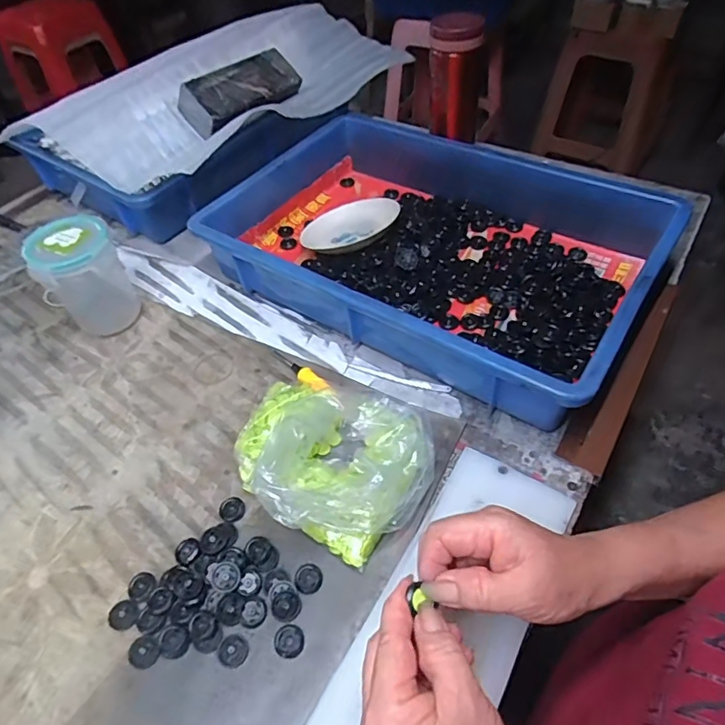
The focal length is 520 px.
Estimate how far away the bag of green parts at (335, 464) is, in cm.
42.0
